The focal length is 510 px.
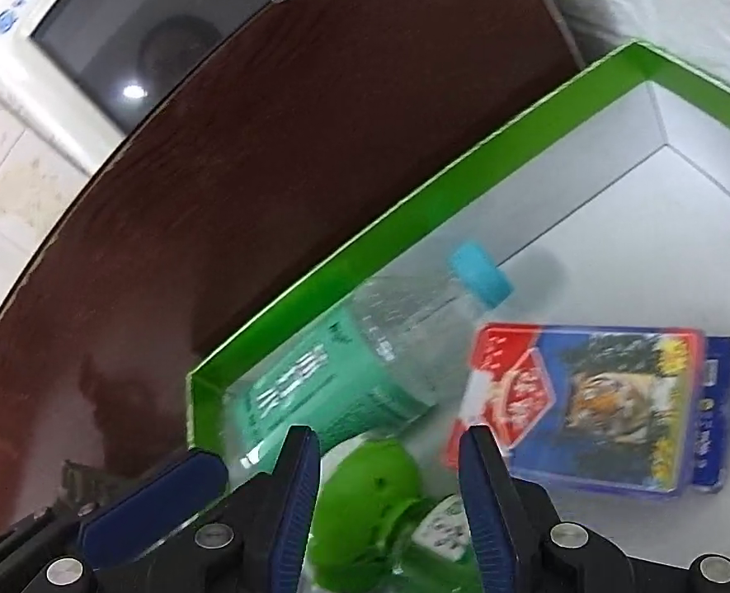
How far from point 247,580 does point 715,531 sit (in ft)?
0.511

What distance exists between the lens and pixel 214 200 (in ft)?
0.666

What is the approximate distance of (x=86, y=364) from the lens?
0.792ft

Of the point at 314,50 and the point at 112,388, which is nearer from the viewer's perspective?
the point at 314,50

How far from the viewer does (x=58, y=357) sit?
23.4cm

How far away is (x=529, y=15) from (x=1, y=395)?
1.101ft

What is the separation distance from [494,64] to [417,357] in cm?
12.4

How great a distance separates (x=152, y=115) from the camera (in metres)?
0.175

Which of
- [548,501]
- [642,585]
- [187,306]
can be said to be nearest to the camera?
[642,585]

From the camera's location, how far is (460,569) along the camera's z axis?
0.471 feet

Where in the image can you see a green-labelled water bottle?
[358,372]

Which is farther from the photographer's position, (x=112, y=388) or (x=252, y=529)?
(x=112, y=388)

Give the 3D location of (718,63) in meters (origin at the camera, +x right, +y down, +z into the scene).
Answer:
(0.125, -0.085, 0.135)

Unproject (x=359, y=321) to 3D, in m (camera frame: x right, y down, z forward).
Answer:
(-0.002, 0.010, 0.208)

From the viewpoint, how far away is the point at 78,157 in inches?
8.55

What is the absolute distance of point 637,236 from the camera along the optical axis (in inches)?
8.14

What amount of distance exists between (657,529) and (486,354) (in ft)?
0.307

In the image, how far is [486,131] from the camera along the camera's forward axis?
20.8 cm
